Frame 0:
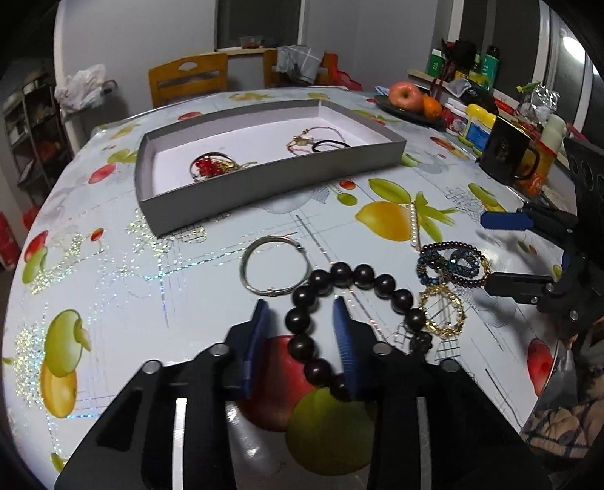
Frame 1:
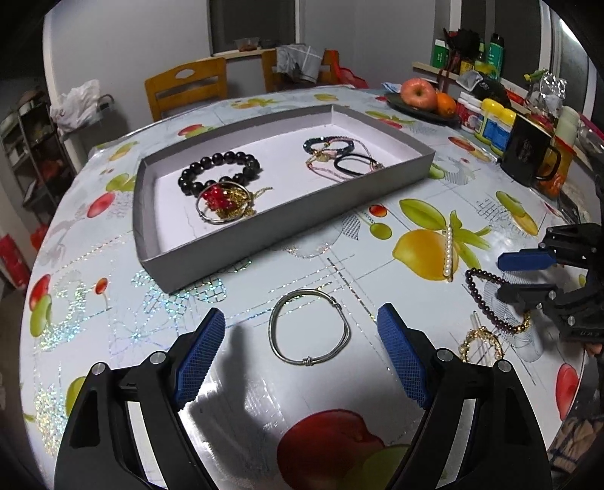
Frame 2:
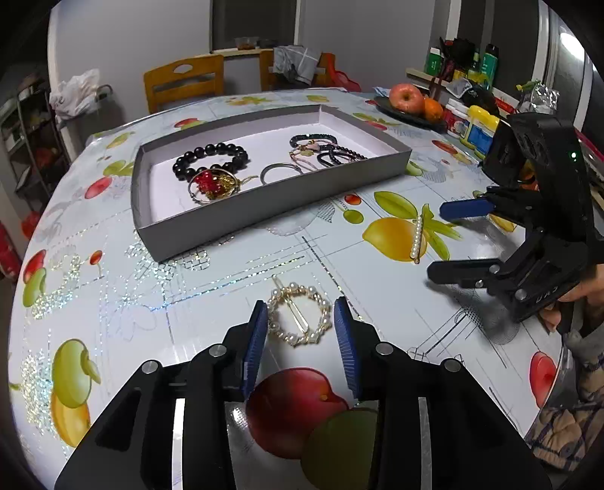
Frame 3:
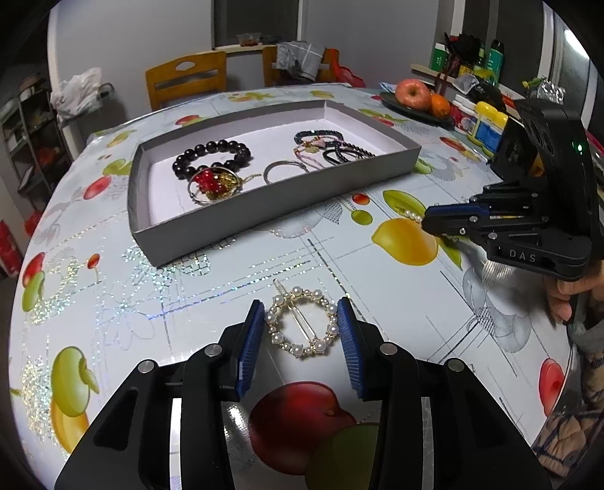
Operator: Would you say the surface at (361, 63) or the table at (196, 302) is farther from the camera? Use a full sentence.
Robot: Comparing the surface at (361, 63) with the table at (196, 302), the object at greater depth is the surface at (361, 63).
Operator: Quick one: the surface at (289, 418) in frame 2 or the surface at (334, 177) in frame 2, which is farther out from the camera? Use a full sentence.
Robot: Between the surface at (334, 177) in frame 2 and the surface at (289, 418) in frame 2, the greater distance from the camera belongs to the surface at (334, 177) in frame 2.
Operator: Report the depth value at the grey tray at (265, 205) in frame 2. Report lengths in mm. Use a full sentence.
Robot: The estimated depth of the grey tray at (265, 205) in frame 2 from the camera is 180 mm.
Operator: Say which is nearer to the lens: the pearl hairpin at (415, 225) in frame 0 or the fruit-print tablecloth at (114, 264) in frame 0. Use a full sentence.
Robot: Measured from the camera, the closer of the pearl hairpin at (415, 225) in frame 0 and the fruit-print tablecloth at (114, 264) in frame 0 is the fruit-print tablecloth.
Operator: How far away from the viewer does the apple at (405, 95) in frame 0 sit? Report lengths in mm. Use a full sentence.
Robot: The distance between the lens and the apple at (405, 95) in frame 0 is 418 mm.
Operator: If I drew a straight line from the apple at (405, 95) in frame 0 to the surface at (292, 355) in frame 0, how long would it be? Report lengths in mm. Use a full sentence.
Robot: In the real scene, the apple at (405, 95) in frame 0 and the surface at (292, 355) in frame 0 are separated by 574 mm, point to point.
